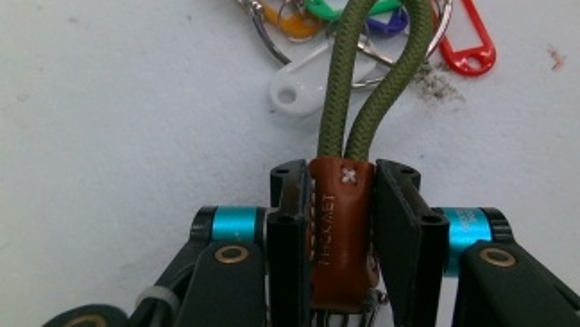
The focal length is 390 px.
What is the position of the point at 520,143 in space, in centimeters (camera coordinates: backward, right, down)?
(-14.7, 8.9, -0.8)

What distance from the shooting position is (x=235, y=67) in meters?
0.157

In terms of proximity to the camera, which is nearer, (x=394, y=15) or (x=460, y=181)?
(x=460, y=181)

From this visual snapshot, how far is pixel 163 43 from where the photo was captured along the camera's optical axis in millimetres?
161

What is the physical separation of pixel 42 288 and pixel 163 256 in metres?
0.039

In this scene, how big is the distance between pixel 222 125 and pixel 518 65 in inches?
4.92

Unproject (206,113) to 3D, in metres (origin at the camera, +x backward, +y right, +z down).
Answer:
(-0.149, -0.031, -0.019)

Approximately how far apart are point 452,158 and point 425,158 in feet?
0.034

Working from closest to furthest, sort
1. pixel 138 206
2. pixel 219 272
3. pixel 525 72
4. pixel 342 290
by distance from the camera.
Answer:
1. pixel 219 272
2. pixel 342 290
3. pixel 138 206
4. pixel 525 72

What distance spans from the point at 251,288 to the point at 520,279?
0.044m

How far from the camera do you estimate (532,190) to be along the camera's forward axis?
14.0 centimetres

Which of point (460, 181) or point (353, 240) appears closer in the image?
point (353, 240)

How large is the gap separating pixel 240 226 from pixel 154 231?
6.2 cm

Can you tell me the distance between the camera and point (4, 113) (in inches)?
5.84

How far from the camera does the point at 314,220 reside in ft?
0.308

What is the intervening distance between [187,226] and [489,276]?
98mm

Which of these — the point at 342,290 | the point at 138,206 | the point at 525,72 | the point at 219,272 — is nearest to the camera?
the point at 219,272

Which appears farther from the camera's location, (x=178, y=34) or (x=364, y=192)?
(x=178, y=34)

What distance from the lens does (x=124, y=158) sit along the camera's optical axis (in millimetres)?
142

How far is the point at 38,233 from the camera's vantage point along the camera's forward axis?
0.132 m

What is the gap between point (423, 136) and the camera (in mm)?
148

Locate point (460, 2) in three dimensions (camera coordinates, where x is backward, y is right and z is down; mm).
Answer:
(-169, 75, -71)

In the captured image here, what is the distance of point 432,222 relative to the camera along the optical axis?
7.4 centimetres
